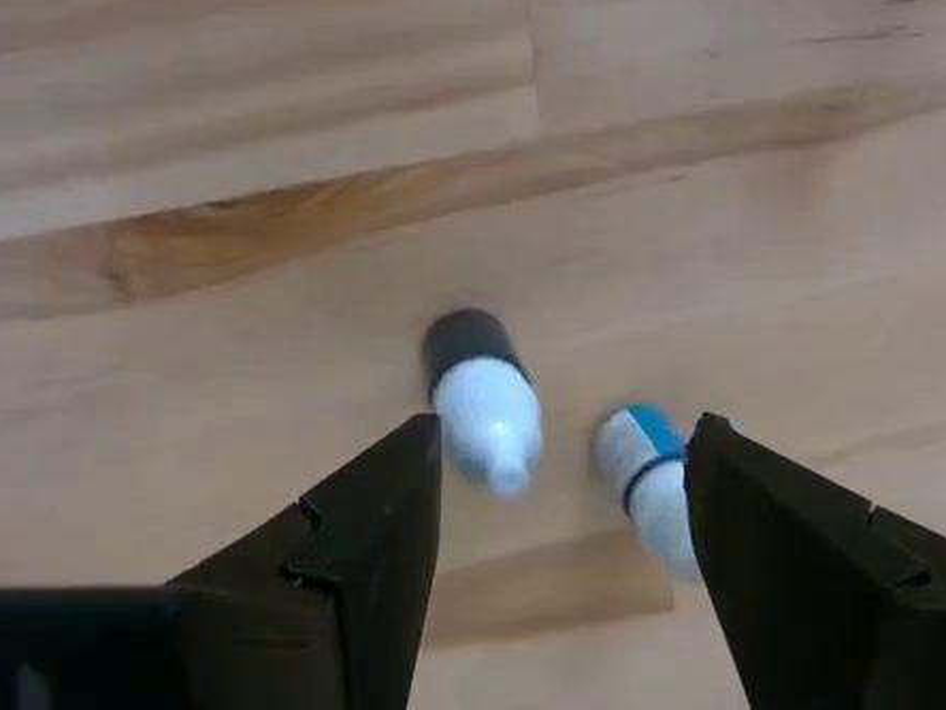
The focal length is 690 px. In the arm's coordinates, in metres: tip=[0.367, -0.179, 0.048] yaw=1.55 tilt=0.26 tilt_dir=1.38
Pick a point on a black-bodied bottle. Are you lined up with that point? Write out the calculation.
Black-bodied bottle: pixel (476, 386)
Spot straight below the gripper: (520, 369)
Offset right in the picture ≈ -0.013 m
Offset up in the picture ≈ 0.007 m (measured parallel to the ground, though from here the point appears below the landing spot)
Picture right, in the arm's axes = (cos(yaw), sin(yaw)) = (cos(1.55), sin(1.55)) = (0.021, 1.000)
Picture up, in the arm's axes = (-sin(yaw), cos(yaw)) = (-1.000, 0.021)
Move = offset right × picture right + offset up × picture up = -0.013 × (0.021, 1.000) + 0.007 × (-1.000, 0.021) = (-0.007, -0.013) m
Target = tip + move = (0.367, -0.179) + (-0.007, -0.013) = (0.360, -0.192) m
Distance to move = √((-0.007)² + (-0.013)²) = 0.015 m
Lined up (within 0.02 m)? 0.015 < 0.02, so yes
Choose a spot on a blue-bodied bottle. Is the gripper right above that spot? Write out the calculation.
Blue-bodied bottle: pixel (646, 474)
Spot straight below the gripper: (520, 369)
Offset right in the picture ≈ 0.021 m
Offset up in the picture ≈ -0.020 m
Picture right, in the arm's axes = (cos(yaw), sin(yaw)) = (cos(1.55), sin(1.55)) = (0.021, 1.000)
Picture up, in the arm's axes = (-sin(yaw), cos(yaw)) = (-1.000, 0.021)
Move = offset right × picture right + offset up × picture up = 0.021 × (0.021, 1.000) + (-0.020) × (-1.000, 0.021) = (0.020, 0.021) m
Target = tip + move = (0.367, -0.179) + (0.020, 0.021) = (0.387, -0.158) m
Distance to move = √(0.020² + 0.021²) = 0.029 m
Lined up (within 0.02 m)? 0.029 ≥ 0.02, so no
